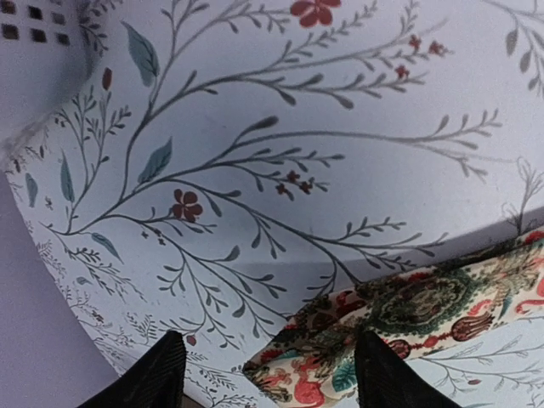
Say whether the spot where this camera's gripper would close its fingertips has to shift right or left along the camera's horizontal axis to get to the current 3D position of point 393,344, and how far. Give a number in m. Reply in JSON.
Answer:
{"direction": "right", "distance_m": 0.048}

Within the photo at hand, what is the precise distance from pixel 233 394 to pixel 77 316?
16.7 centimetres

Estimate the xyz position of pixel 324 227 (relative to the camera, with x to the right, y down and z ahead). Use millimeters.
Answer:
(20, 10, 102)

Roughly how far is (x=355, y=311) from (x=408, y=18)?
0.10m

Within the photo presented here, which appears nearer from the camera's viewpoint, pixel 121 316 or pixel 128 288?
pixel 128 288

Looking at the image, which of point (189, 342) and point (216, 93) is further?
point (189, 342)

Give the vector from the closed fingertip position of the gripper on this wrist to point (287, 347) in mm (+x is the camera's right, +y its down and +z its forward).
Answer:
(6, 2, 2)

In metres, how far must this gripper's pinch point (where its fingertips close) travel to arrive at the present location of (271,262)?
0.04

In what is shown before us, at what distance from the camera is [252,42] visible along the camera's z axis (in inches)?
3.35

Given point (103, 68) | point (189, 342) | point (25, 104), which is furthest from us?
point (189, 342)

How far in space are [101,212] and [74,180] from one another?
27 mm

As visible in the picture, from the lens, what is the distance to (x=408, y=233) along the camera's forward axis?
9.3cm

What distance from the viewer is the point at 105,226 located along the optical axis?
145 mm

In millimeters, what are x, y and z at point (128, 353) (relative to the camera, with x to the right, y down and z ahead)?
(-122, 134, 208)

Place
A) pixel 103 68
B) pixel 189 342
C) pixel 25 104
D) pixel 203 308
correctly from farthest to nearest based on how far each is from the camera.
pixel 189 342
pixel 203 308
pixel 103 68
pixel 25 104

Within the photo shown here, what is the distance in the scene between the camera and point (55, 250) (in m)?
0.18

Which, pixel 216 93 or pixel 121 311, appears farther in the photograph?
pixel 121 311

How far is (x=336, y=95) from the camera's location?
0.08 m

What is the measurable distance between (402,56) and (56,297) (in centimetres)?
33.3

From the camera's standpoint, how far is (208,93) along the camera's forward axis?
0.10 metres

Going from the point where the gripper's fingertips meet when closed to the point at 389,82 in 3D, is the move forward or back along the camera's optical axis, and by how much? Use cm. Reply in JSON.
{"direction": "back", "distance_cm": 1.7}

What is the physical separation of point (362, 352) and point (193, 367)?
0.463ft

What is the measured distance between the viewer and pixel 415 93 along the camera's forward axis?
75mm

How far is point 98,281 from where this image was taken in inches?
6.86

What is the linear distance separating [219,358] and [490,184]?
0.17m

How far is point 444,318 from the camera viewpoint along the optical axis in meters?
0.09

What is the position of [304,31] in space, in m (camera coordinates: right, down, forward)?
(0.011, -0.052, 0.079)
